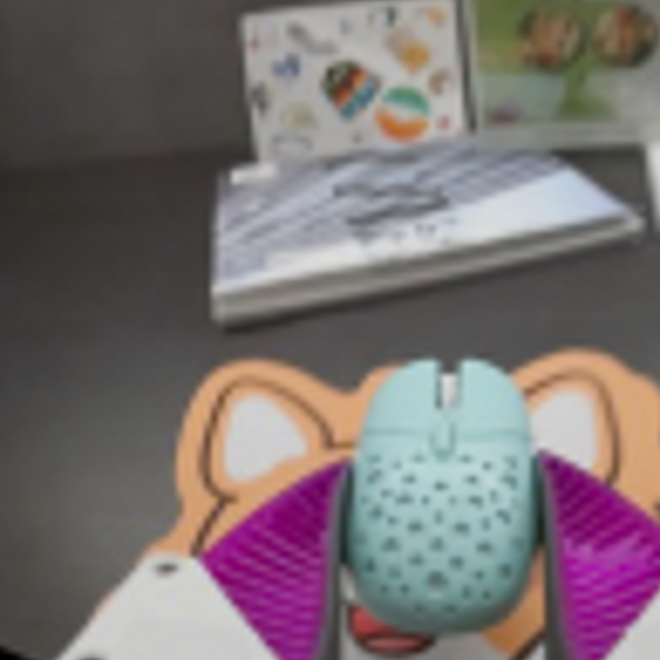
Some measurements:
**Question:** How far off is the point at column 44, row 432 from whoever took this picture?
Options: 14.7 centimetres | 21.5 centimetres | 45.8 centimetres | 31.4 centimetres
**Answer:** 31.4 centimetres

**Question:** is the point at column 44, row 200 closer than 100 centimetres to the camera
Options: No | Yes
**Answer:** Yes

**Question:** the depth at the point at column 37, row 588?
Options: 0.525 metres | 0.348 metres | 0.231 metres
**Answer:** 0.231 metres

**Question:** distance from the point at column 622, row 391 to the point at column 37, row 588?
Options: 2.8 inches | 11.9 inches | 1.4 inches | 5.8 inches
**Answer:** 11.9 inches

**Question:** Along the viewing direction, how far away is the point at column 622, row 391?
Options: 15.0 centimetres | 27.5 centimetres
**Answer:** 27.5 centimetres

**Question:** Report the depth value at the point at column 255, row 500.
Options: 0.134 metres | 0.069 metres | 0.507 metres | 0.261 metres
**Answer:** 0.261 metres

